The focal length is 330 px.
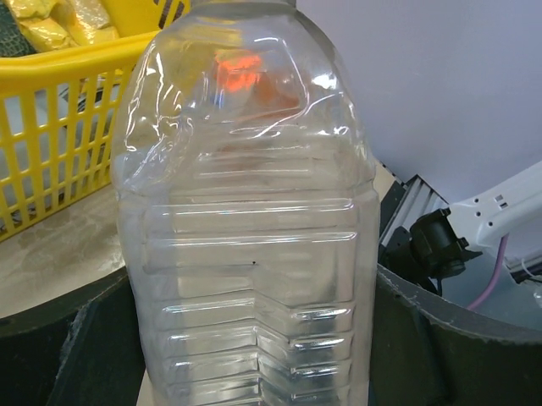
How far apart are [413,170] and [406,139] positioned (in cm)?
7.6

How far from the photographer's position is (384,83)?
696 millimetres

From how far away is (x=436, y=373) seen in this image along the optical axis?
73 mm

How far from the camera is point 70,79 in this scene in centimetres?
19.7

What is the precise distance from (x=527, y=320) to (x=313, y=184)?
0.777 meters

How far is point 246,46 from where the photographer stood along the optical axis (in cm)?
9.7

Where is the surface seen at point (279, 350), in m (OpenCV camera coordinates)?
(0.001, 0.043, 0.099)

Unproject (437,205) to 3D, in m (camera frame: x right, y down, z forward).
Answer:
(0.364, -0.001, 0.743)

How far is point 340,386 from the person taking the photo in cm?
10.2

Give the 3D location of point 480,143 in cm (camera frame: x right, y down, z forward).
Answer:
(40.7, -12.4, 65.2)

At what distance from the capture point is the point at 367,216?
9.9 cm

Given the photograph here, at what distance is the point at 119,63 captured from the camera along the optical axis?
217mm

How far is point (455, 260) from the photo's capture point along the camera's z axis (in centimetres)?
43.9

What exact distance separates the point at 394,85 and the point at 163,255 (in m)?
0.708

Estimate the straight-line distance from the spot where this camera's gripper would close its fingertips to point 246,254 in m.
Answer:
0.054

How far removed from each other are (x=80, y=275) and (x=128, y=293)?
298mm

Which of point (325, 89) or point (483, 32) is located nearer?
point (325, 89)

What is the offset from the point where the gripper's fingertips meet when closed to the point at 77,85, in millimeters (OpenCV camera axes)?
(-131, -109, 80)

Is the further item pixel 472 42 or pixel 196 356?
pixel 472 42

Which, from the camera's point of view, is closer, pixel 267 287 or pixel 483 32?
pixel 267 287

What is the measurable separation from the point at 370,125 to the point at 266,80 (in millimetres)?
718

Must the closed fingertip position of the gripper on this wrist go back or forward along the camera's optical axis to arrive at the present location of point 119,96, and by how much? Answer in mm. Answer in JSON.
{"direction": "forward", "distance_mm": 132}

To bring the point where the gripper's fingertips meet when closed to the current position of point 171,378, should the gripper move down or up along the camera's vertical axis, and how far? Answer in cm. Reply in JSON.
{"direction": "down", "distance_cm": 2.7}

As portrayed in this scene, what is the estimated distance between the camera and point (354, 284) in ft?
0.327
